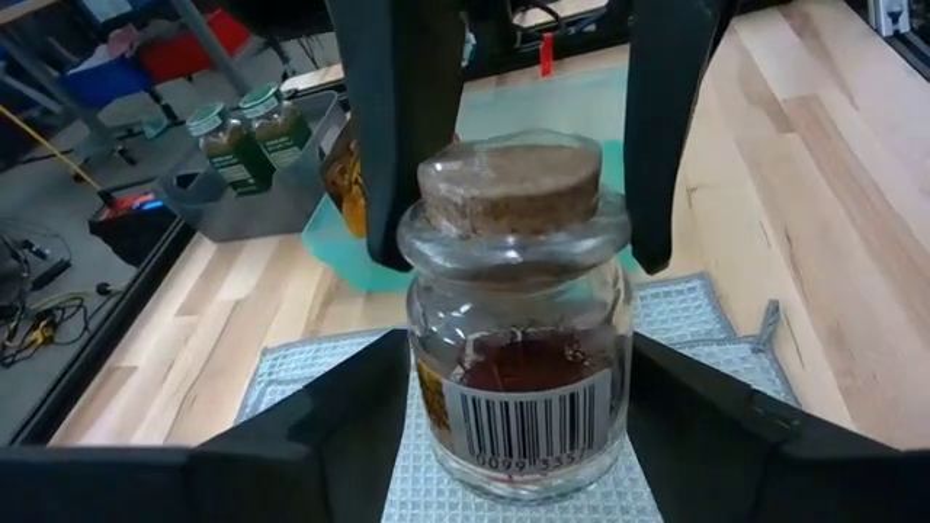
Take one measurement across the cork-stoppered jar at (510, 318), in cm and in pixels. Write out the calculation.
True size ≈ 3.6 cm
Opposite edges: (411, 331), (630, 304)
Size in pixels = √((630 − 411)² + (331 − 304)²) = 221 px
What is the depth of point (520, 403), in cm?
6.9
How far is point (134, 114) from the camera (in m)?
3.630
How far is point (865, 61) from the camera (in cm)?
40.2
